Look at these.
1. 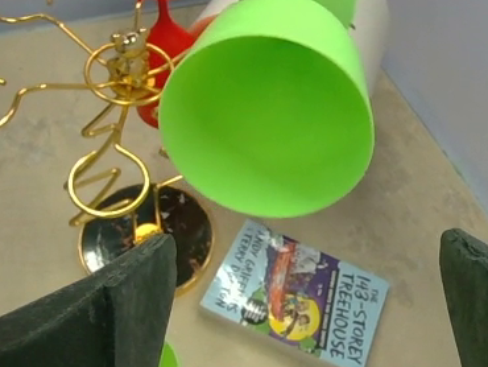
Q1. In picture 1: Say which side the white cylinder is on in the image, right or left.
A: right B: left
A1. A

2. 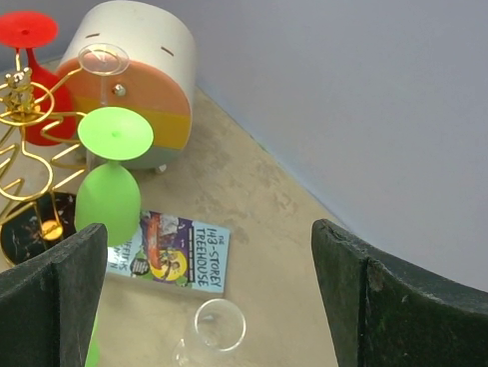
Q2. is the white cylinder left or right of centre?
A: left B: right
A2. A

